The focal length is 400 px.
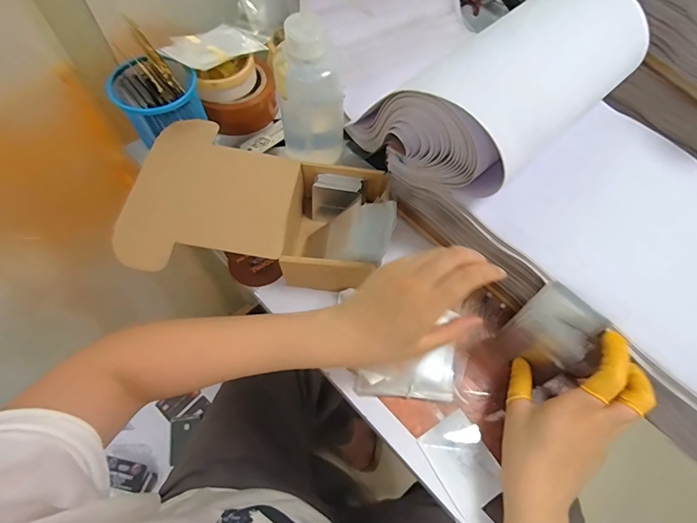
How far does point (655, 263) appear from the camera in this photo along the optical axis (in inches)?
15.80

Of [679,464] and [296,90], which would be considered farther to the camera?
[679,464]

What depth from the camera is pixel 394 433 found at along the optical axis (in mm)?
370

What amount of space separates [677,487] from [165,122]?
1838 mm

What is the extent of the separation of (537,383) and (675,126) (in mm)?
395

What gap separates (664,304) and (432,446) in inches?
10.50

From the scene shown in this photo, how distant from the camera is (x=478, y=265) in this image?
1.014 feet

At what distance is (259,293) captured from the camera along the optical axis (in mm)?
437

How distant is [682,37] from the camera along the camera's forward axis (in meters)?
0.443

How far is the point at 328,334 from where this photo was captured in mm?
340

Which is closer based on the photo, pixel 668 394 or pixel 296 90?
pixel 668 394

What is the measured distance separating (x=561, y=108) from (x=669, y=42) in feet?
0.583

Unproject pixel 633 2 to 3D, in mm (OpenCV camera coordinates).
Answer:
(283, -257, 395)

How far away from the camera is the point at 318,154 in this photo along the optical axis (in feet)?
1.690

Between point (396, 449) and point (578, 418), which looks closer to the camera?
point (578, 418)

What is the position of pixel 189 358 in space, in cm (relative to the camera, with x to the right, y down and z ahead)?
(-13.5, 8.3, 34.3)

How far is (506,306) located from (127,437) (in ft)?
2.706

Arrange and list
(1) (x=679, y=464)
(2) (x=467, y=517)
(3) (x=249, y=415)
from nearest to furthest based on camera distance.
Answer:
(2) (x=467, y=517)
(3) (x=249, y=415)
(1) (x=679, y=464)

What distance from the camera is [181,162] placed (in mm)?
418

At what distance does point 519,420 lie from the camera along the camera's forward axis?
33.6 cm

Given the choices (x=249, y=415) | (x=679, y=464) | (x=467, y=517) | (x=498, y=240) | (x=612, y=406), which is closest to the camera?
(x=612, y=406)

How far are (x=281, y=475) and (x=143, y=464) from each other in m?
0.418

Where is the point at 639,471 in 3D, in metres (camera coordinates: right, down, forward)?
(1.084, 0.784, 1.438)
